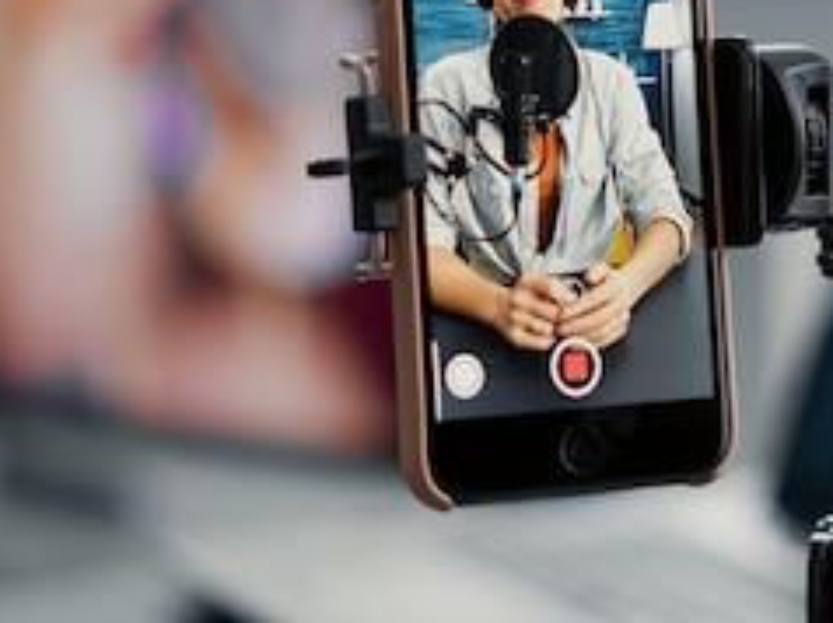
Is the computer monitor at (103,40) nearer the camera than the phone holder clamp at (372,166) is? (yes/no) no
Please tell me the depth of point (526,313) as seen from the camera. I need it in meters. 0.822 meters
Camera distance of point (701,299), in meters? 0.839 meters
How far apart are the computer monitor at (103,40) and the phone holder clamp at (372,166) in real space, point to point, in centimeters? 97.9 centimeters
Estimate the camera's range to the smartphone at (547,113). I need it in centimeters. 81.7 centimeters
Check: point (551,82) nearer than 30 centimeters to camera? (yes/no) no
